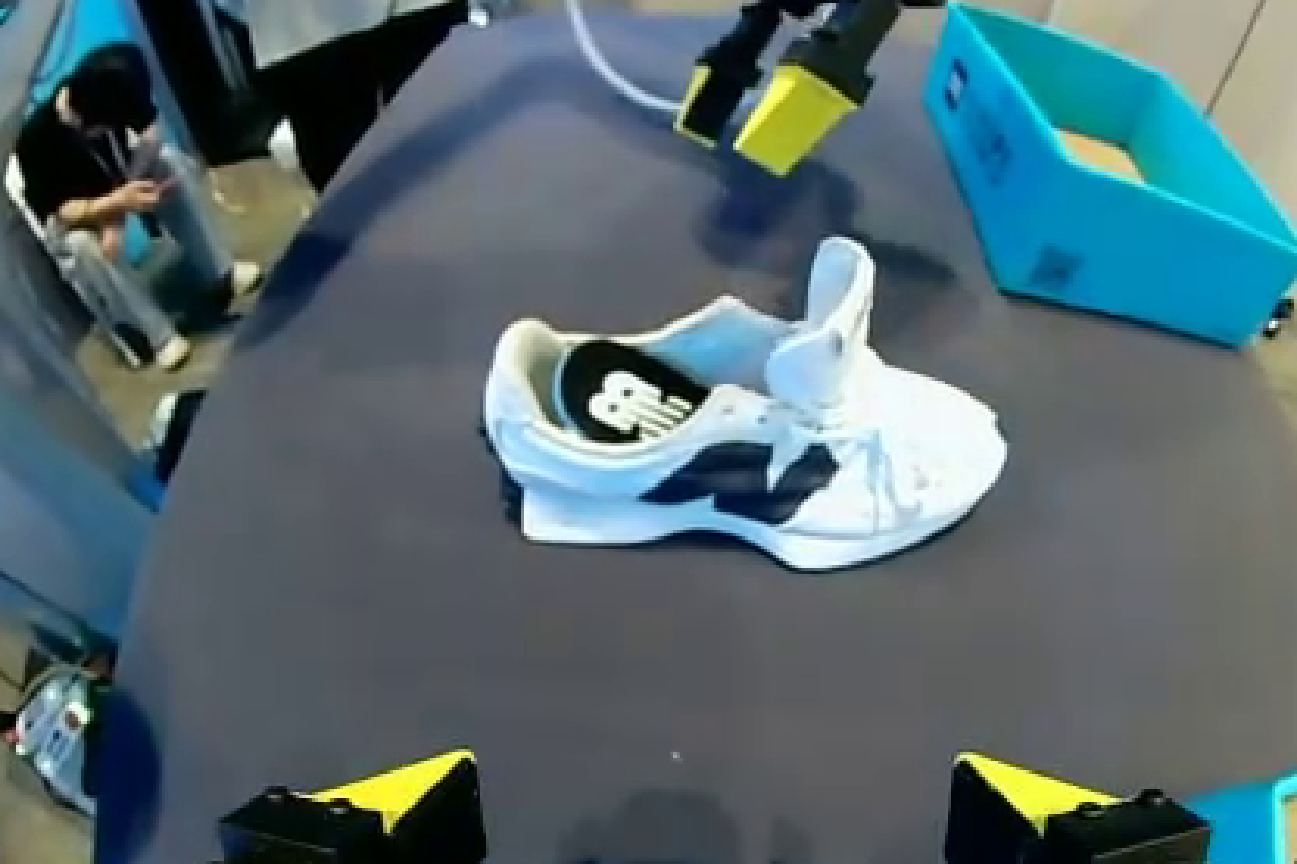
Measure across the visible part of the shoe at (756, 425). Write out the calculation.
Physical span ≈ 23.4 cm
Edge pixels: (517, 488), (927, 380)
Span in the image = √((927 - 517)² + (488 - 380)²) = 424 px
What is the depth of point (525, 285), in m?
0.459
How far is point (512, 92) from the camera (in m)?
0.608
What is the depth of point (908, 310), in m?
0.469
